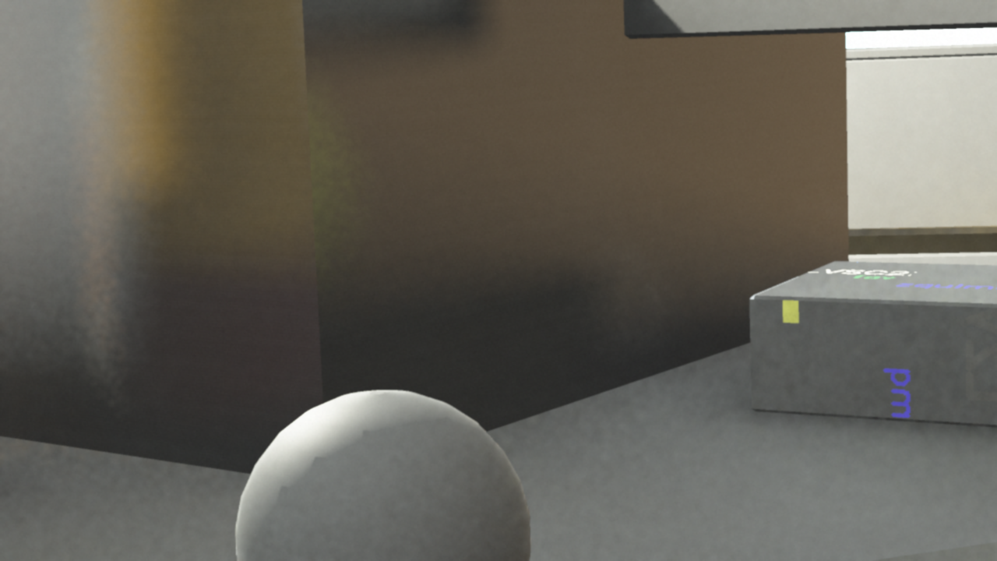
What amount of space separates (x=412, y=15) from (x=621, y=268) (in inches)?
4.22

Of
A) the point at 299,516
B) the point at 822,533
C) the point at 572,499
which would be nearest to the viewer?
the point at 299,516

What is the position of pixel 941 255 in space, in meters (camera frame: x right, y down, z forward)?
(0.326, -0.018, 1.321)

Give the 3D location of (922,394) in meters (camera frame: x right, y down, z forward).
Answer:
(0.099, 0.027, 0.417)

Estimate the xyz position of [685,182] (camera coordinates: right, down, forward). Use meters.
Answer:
(0.052, -0.027, 0.498)

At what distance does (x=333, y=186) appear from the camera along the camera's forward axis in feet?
1.242

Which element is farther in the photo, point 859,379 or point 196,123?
point 859,379

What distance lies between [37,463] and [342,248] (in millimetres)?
93

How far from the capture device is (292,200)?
1.235ft

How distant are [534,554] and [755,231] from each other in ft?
0.752

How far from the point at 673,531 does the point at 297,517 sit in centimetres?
11.2

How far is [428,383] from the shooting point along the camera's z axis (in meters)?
0.408

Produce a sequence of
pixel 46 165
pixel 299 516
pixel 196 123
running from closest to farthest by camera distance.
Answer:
pixel 299 516
pixel 196 123
pixel 46 165

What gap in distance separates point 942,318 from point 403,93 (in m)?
0.134

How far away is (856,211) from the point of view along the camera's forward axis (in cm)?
142.9

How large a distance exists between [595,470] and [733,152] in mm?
162

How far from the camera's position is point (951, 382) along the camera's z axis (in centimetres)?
41.4

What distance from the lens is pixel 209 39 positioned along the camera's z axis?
0.384m

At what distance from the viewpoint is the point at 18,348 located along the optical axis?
43.5 cm

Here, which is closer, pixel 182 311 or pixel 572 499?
pixel 572 499

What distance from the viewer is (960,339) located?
412 millimetres

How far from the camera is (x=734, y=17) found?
0.376 meters
